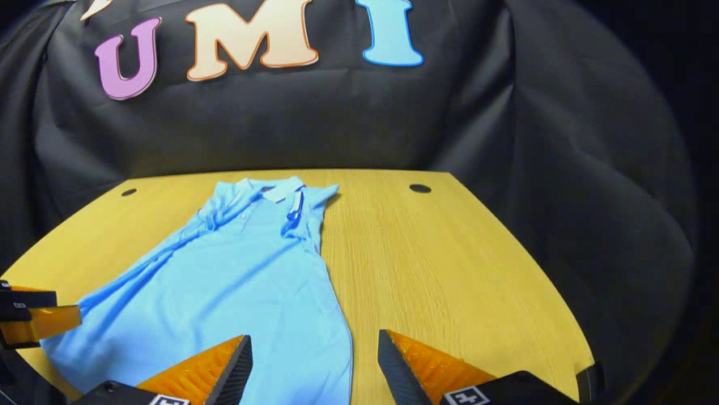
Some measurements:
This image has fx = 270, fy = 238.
Input: Distance of the spot at pixel [273, 309] from the lens in mm? Format: JSON
Output: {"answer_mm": 273}
Input: Of the table at [440, 278] and the shirt at [246, 294], which has the smaller depth? Format: JSON
Output: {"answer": "shirt"}
Input: From where this photo was taken, how far away is the spot at pixel [416, 202] in mm? Format: JSON
Output: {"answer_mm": 566}
Input: what depth is the spot at pixel [400, 243] at
Measure in mm. Format: JSON
Output: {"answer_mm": 417}
